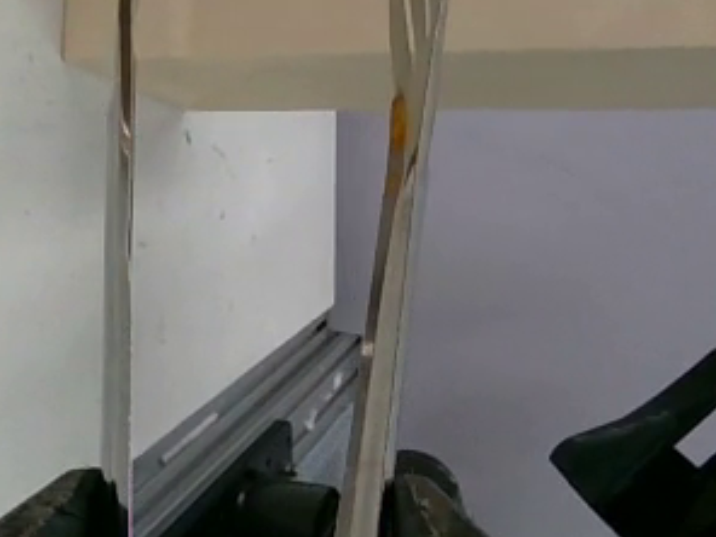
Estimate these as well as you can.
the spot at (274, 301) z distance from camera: 65.3 centimeters
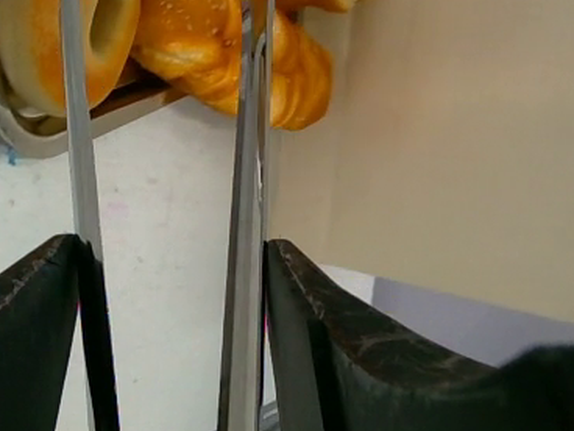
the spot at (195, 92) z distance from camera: 37.9 centimeters
